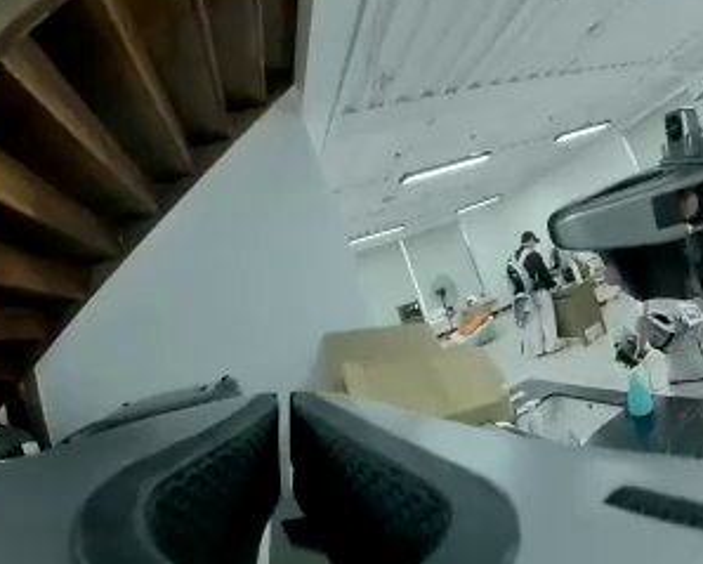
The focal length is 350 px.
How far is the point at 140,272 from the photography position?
149.4cm

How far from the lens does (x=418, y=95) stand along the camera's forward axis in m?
2.639

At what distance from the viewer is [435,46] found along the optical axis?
203.8cm

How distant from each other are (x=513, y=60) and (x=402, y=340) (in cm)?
244.5

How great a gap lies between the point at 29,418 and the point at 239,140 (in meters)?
1.800

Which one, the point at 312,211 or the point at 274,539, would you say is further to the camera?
the point at 312,211

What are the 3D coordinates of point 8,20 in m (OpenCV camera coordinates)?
(-0.635, -0.490, 0.361)

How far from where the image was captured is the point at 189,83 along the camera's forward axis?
111.6cm

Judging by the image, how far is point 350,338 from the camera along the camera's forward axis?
1.766m

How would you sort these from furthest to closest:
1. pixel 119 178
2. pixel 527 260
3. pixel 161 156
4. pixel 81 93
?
pixel 527 260, pixel 161 156, pixel 119 178, pixel 81 93

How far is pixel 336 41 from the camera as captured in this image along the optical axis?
137.3 cm

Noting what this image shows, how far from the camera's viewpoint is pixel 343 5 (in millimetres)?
1172

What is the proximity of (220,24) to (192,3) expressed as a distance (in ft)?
1.024

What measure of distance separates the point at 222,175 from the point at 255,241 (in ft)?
1.244

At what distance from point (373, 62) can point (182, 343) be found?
1990 millimetres

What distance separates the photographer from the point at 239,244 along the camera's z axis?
166.3 centimetres

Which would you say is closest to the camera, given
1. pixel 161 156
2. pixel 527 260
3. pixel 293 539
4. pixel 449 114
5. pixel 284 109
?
pixel 293 539

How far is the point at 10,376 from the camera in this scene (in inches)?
46.71

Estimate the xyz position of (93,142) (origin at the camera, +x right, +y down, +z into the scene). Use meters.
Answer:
(-0.772, -0.411, 0.836)

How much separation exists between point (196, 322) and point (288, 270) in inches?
20.35

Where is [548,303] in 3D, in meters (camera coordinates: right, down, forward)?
(2.573, 0.320, 4.584)

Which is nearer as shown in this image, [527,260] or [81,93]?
[81,93]

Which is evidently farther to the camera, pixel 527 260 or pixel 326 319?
pixel 527 260
